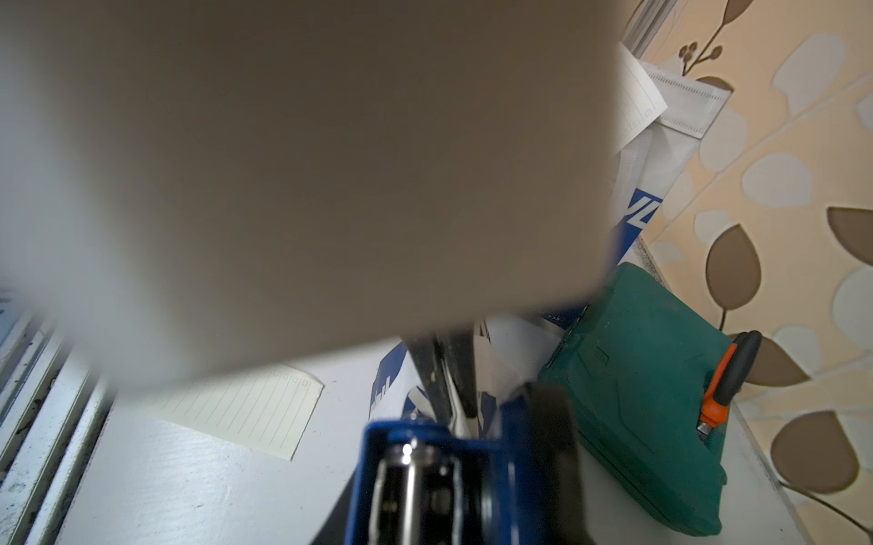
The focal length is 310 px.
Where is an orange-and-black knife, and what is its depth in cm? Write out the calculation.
Location: (738, 360)
Edges: (700, 438), (751, 331)
Size in the image = √((751 − 700)² + (438 − 331)²) = 119 px
True size ≈ 12.2 cm
Distance from the camera = focal length × true size / size in the image = 310 × 12.2 / 119 = 31.8 cm
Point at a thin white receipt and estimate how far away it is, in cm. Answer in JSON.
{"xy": [253, 407], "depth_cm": 29.0}
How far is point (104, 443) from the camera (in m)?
0.25
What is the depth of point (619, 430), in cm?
30.8
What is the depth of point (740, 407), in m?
0.43
